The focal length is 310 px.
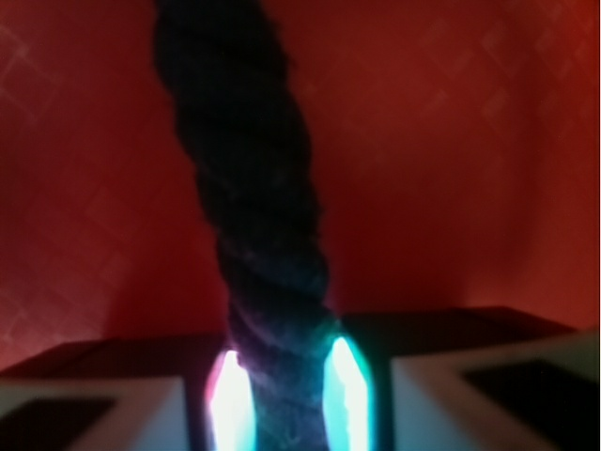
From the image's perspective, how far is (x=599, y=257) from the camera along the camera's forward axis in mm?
78

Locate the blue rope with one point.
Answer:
[254,226]
